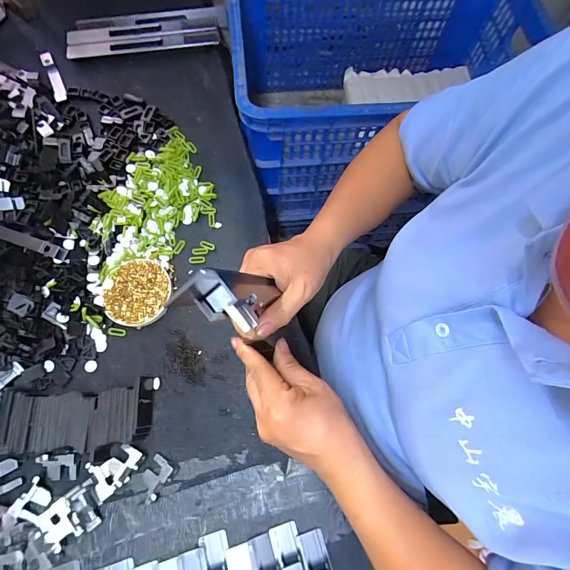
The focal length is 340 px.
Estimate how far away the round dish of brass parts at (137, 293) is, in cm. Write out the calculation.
Opposite edges: (102, 293), (171, 293)
Physical size ≈ 7.9 cm
Size in the image = 171 − 102 = 69 px
Distance = focal length × physical size ÷ size in the image = 340 × 7.9 ÷ 69 = 38.9 cm
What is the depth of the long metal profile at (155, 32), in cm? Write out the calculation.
Opposite edges: (66, 41), (227, 24)
Physical size ≈ 23.8 cm
Size in the image = √((227 − 66)² + (41 − 24)²) = 162 px
Distance = focal length × physical size ÷ size in the image = 340 × 23.8 ÷ 162 = 50.0 cm
